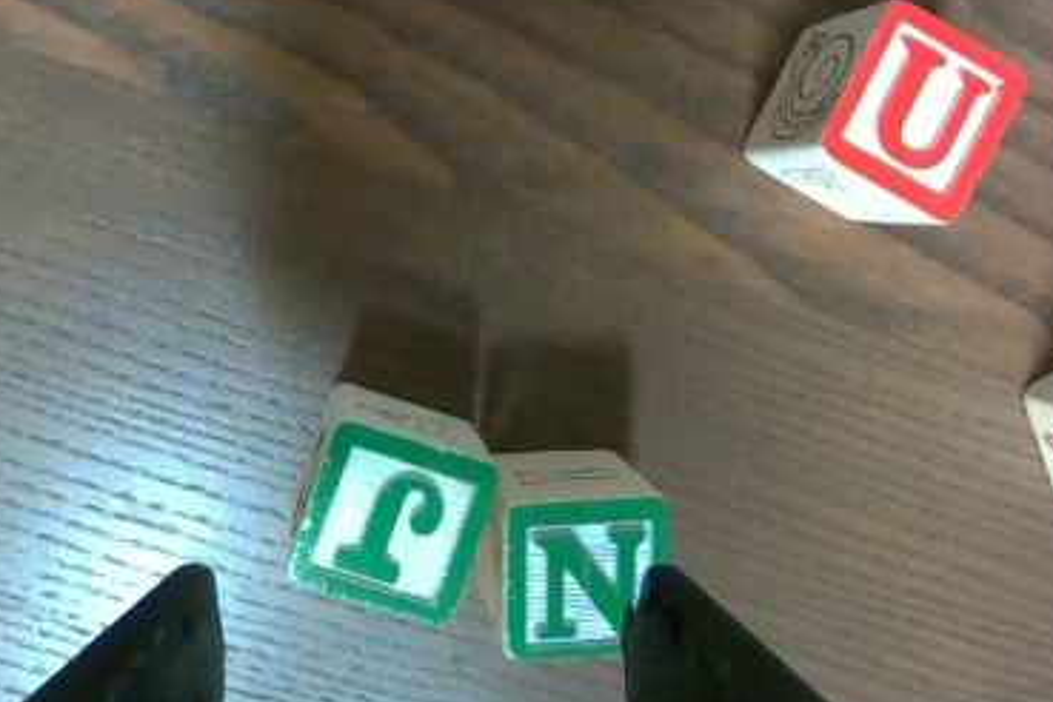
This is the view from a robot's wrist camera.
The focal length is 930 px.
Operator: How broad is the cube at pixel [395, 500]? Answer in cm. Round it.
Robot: That'd be about 3 cm.
